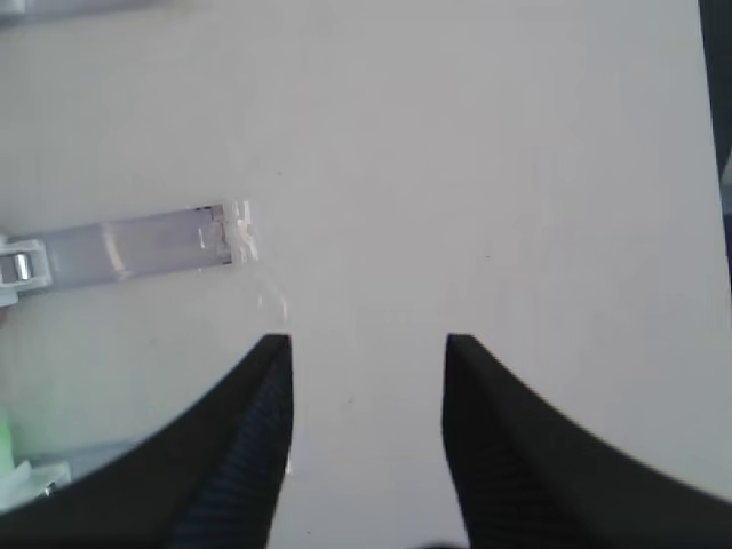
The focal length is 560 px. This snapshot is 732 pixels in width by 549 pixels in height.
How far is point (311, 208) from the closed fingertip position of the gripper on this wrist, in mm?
210

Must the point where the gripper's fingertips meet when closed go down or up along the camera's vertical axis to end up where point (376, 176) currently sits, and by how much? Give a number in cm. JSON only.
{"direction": "up", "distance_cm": 7.2}

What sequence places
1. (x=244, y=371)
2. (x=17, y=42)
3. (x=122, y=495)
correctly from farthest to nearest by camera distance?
(x=17, y=42) > (x=244, y=371) > (x=122, y=495)

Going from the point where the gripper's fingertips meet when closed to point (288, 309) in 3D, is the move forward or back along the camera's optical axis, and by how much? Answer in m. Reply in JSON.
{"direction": "forward", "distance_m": 0.203}

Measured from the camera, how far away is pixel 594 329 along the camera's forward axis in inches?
13.20

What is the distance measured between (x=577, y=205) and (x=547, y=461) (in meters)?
0.28

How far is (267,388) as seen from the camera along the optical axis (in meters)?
0.10

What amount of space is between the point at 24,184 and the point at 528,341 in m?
0.30

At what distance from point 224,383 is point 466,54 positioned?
27.8cm

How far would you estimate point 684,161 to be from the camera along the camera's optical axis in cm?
33.2

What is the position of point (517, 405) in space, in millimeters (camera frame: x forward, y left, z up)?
(87, -23, -23)

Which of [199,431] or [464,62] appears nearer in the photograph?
[199,431]

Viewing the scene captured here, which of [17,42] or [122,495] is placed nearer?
[122,495]

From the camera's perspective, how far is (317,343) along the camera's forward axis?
0.33 metres

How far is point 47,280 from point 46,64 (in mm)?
120

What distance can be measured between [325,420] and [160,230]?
0.14 m

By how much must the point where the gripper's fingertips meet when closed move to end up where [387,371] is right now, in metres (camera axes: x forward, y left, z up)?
(0.208, -0.011, -0.042)

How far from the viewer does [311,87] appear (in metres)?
0.32

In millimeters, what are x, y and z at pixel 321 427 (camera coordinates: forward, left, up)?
(330, 28, -100)

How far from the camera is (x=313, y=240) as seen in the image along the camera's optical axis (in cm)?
32.4

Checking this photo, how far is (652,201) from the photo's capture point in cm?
33.3

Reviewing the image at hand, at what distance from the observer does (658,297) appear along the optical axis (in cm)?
33.6

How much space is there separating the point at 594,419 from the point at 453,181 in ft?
0.55

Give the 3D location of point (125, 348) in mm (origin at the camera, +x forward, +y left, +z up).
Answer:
(322, 140, -52)

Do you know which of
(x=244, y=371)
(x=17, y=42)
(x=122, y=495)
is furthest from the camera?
(x=17, y=42)

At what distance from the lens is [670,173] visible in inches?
13.08

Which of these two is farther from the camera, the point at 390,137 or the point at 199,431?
the point at 390,137
